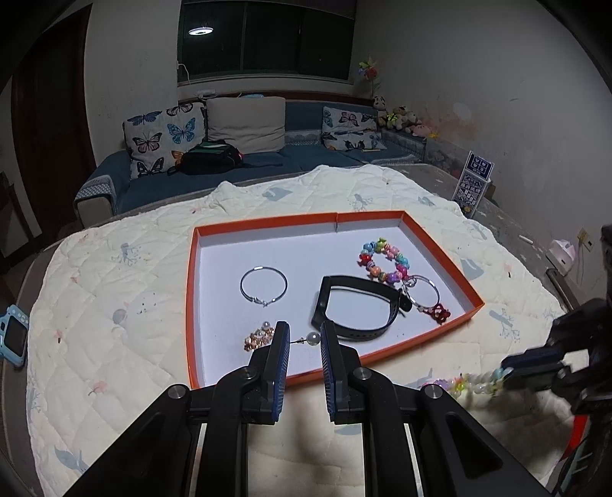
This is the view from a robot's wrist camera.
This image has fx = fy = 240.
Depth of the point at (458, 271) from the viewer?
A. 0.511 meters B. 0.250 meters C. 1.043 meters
B.
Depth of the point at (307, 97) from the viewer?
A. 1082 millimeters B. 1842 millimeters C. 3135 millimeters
B.
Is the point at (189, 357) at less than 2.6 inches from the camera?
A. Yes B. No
B.
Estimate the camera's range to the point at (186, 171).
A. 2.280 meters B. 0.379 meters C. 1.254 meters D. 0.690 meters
C.
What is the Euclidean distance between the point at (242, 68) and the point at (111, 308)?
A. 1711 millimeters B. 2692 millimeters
B.
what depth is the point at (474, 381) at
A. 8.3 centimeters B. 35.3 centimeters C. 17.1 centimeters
C.
